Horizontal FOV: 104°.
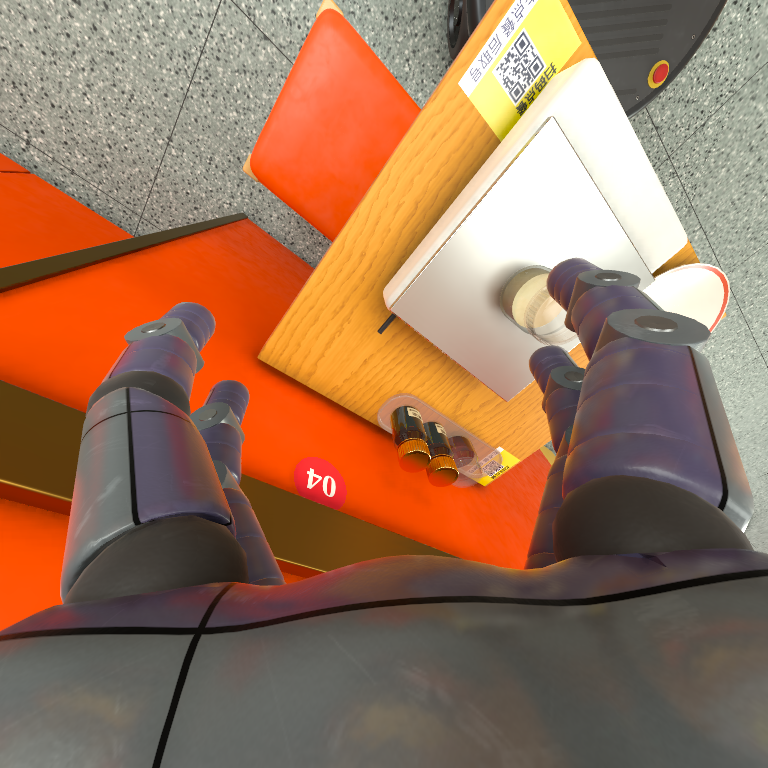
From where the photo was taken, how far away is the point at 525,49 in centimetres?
32.1

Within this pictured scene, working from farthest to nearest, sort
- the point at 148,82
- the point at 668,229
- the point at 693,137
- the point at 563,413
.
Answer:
the point at 693,137
the point at 148,82
the point at 668,229
the point at 563,413

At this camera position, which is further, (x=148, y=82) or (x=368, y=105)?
(x=148, y=82)

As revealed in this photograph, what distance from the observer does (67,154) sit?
2.928 ft

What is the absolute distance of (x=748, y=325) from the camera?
1.443m

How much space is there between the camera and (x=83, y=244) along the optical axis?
797mm

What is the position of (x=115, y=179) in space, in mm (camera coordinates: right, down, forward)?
(-842, -641, 934)

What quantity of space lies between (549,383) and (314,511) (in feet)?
0.974

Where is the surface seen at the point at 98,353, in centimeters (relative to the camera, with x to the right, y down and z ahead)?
(-31.4, -3.4, 32.8)

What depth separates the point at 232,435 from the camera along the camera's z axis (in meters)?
0.132

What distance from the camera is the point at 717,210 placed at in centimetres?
114.0

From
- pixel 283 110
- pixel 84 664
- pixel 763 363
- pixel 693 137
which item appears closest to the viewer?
pixel 84 664

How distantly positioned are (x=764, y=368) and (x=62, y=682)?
2612 mm

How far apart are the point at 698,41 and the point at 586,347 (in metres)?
1.182

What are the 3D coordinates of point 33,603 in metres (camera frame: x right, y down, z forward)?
(-0.219, 0.137, 0.186)

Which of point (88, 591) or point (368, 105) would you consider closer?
point (88, 591)

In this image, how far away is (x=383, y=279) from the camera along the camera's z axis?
0.442 metres

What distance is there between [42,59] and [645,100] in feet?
5.107

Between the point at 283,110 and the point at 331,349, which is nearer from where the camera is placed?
the point at 331,349

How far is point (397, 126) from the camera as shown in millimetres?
564

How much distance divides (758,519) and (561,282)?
4134mm

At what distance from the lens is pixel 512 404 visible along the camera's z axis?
598 millimetres

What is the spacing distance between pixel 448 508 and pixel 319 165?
0.715 m
